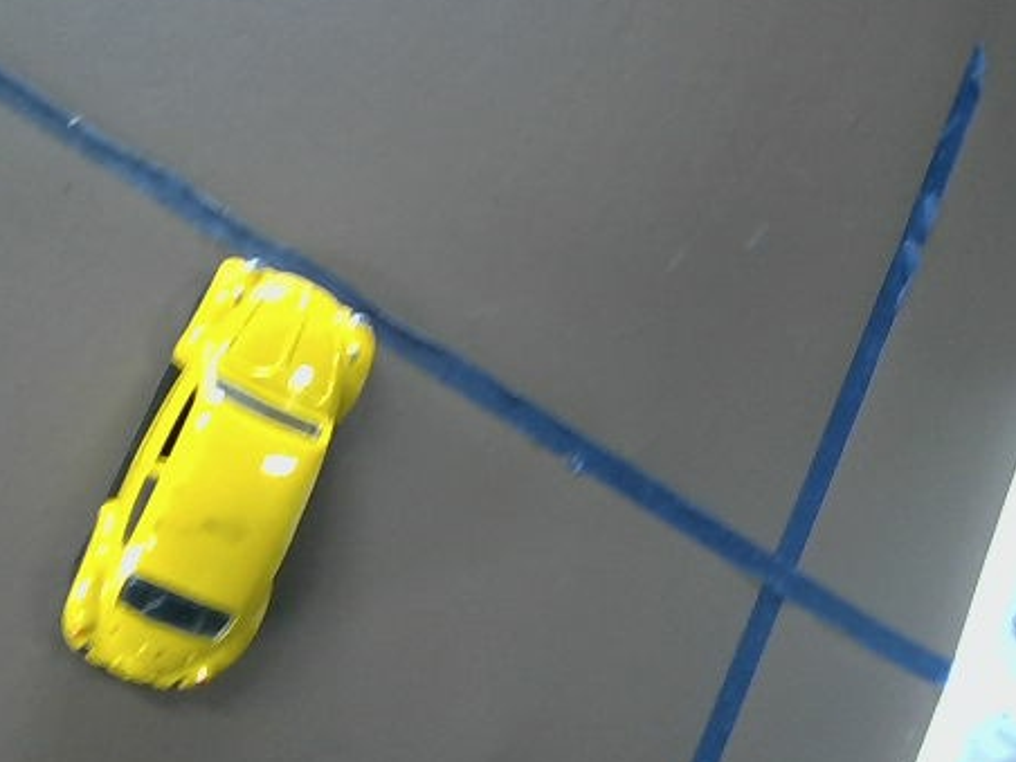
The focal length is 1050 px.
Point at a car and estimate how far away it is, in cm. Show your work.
Pixel: (192, 536)
Endpoints: (131, 680), (303, 279)
Size in pixels = sqrt((303 - 131)**2 + (680 - 279)**2) = 436 px
Real size ~ 10.8 cm
Depth = focal length * real size / size in pixels = 1050 * 10.8 / 436 = 26.0 cm
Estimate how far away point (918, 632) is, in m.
0.360
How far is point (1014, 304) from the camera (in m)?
0.388
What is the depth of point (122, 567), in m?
0.250
